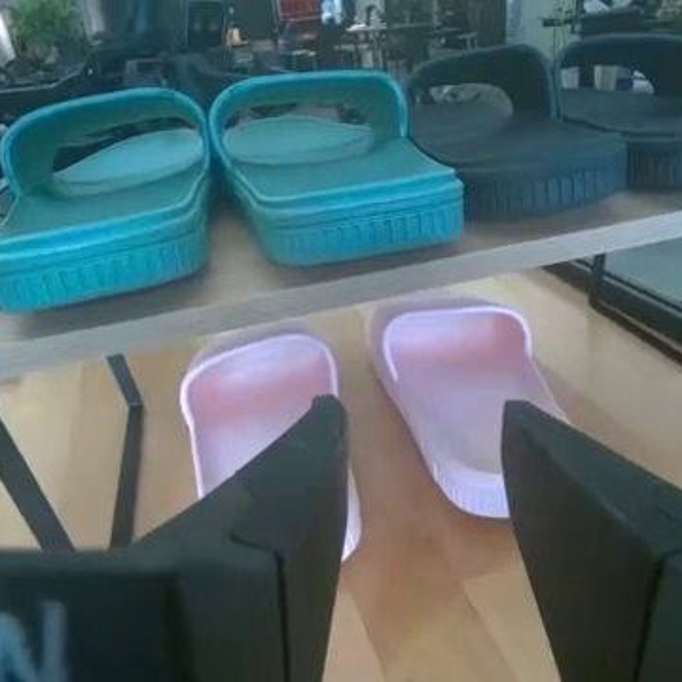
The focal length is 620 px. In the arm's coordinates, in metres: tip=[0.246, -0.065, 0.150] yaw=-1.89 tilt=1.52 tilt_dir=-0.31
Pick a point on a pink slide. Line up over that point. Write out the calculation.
Pink slide: pixel (254, 379)
Spot straight below the gripper: below the picture
Error right in the picture ≈ -0.097 m
Error up in the picture ≈ 0.256 m
Picture right, in the arm's axes = (cos(yaw), sin(yaw)) = (cos(-1.89), sin(-1.89)) = (-0.314, -0.949)
Picture up, in the arm's axes = (-sin(yaw), cos(yaw)) = (0.949, -0.314)
Move = error right × picture right + error up × picture up = -0.097 × (-0.314, -0.949) + 0.256 × (0.949, -0.314) = (0.273, 0.012) m
Goal = tip + move = (0.246, -0.065) + (0.273, 0.012) = (0.519, -0.053) m
Distance to move = √(0.273² + 0.012²) = 0.273 m
Lined up before the move (within 0.02 m)? 0.273 ≥ 0.02, so no
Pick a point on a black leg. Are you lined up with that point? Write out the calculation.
Black leg: pixel (133, 436)
Spot straight below the gripper: below the picture
Error right in the picture ≈ -0.188 m
Error up in the picture ≈ 0.261 m
Picture right, in the arm's axes = (cos(yaw), sin(yaw)) = (cos(-1.89), sin(-1.89)) = (-0.314, -0.949)
Picture up, in the arm's axes = (-sin(yaw), cos(yaw)) = (0.949, -0.314)
Move = error right × picture right + error up × picture up = -0.188 × (-0.314, -0.949) + 0.261 × (0.949, -0.314) = (0.307, 0.096) m
Goal = tip + move = (0.246, -0.065) + (0.307, 0.096) = (0.553, 0.031) m
Distance to move = √(0.307² + 0.096²) = 0.322 m
Lined up (within 0.02 m)? 0.322 ≥ 0.02, so no
